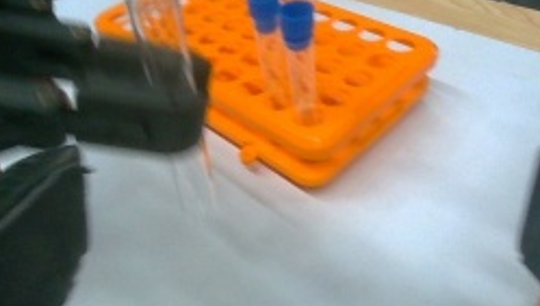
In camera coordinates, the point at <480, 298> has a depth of 9.0in.
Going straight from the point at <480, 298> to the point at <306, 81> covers 5.2in.
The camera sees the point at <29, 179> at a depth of 2.8in.
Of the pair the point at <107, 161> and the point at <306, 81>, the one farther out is the point at <107, 161>.
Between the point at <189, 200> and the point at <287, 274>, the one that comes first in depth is the point at <287, 274>.
